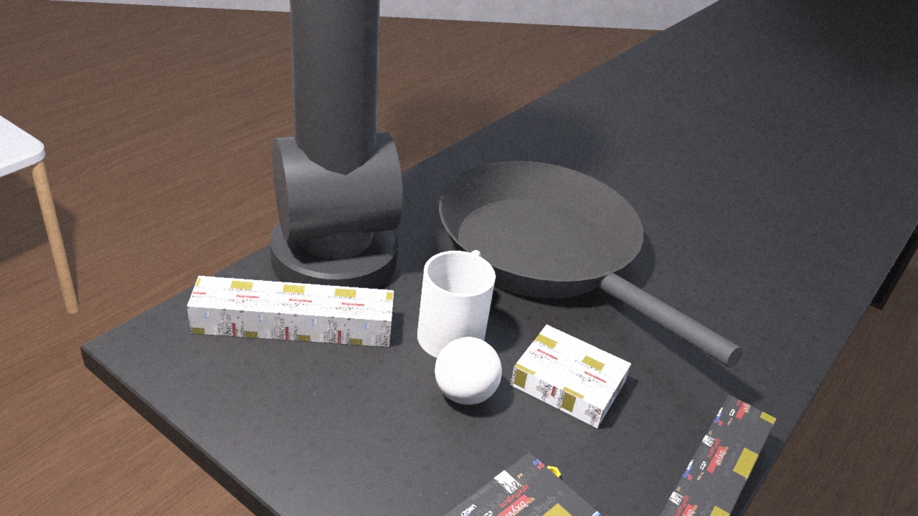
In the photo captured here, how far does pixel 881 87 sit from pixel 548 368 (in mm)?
1058

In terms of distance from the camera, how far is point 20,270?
6.829 feet

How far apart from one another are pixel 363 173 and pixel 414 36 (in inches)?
112.94

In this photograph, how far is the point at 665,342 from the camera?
85.9 cm

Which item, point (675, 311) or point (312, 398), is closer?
point (312, 398)

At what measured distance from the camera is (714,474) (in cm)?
67.9

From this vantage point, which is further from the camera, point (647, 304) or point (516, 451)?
point (647, 304)

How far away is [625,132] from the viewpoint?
4.007 feet

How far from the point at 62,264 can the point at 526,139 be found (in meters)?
1.262

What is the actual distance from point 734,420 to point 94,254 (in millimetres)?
1889

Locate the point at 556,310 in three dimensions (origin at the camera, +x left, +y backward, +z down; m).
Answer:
(-0.106, -0.880, 0.057)

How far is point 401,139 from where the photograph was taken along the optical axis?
2819mm

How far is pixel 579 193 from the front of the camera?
102.6 cm

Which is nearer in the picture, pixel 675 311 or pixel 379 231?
pixel 675 311

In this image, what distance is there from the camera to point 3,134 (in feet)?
5.702

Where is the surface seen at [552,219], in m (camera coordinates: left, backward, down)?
(-0.117, -1.010, -0.048)

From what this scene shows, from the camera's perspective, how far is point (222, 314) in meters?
0.777
